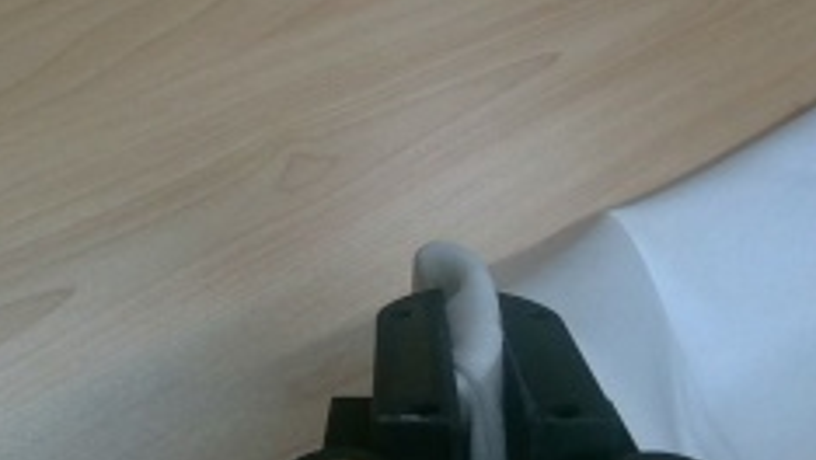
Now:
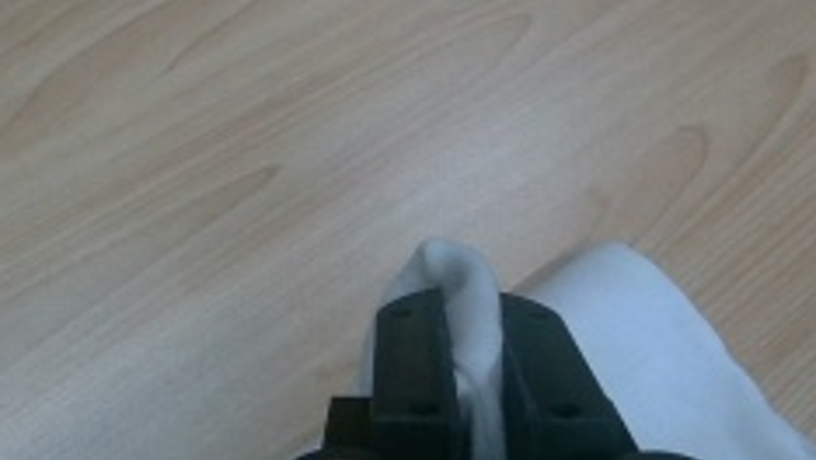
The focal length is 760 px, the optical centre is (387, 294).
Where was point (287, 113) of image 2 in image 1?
[560, 15]
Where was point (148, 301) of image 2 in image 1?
[469, 139]
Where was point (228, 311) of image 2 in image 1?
[533, 155]
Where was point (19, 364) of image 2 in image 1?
[373, 172]
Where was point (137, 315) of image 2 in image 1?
[463, 148]
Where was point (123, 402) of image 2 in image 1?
[460, 211]
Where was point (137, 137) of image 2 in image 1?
[445, 15]
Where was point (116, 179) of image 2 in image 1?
[432, 44]
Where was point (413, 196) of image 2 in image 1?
[663, 90]
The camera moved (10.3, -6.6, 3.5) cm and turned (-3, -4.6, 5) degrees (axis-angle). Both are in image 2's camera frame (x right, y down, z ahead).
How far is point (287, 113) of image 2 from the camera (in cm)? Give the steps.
Match in image 1: (560, 15)
Lens distortion: small
Corrected for the turn = (560, 15) rotated by (3, 4.6, -5) degrees = (602, -55)
Disparity in x = 602 − 287 = 315 px
Pixels from centre = 602 − 387 = 215 px
Depth = (focal length × move right − pixels from centre × move ahead) ÷ disparity = (760 × 10.3 − 215 × 3.5) ÷ 315 = (7828 − 752.5) ÷ 315 = 7075.5 ÷ 315 = 22.5 cm
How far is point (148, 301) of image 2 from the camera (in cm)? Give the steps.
Match in image 1: (469, 139)
Lens distortion: small
Corrected for the turn = (469, 139) rotated by (3, 4.6, -5) degrees = (517, 86)
Disparity in x = 517 − 148 = 369 px
Pixels from centre = 517 − 387 = 130 px
Depth = (focal length × move right − pixels from centre × move ahead) ÷ disparity = (760 × 10.3 − 130 × 3.5) ÷ 369 = (7828 − 455) ÷ 369 = 7373 ÷ 369 = 20.0 cm
